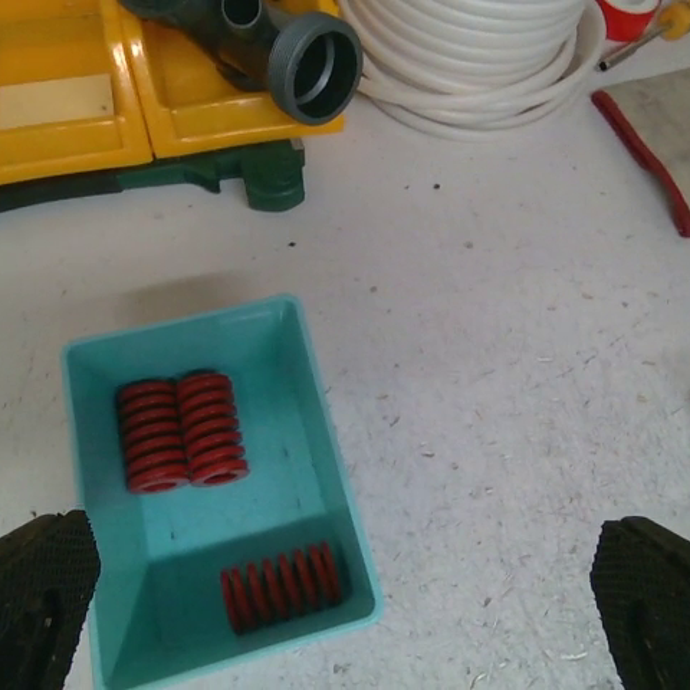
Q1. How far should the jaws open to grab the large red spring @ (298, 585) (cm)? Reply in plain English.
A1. Edge to edge, the large red spring @ (298, 585) spans 3.0 centimeters.

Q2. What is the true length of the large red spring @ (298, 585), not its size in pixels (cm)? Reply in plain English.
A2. Measured along its longest side, the large red spring @ (298, 585) is about 5.2 centimeters.

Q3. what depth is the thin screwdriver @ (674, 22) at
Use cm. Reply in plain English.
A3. Seen from the camera, the thin screwdriver @ (674, 22) lies at a depth of 42.2 centimeters.

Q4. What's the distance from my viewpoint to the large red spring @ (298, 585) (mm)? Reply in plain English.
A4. The large red spring @ (298, 585) has a depth from the camera of 261 millimeters.

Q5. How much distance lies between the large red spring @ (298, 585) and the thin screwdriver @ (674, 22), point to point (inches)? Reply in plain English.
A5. Straight-line distance, the large red spring @ (298, 585) to the thin screwdriver @ (674, 22): 18.9 inches.

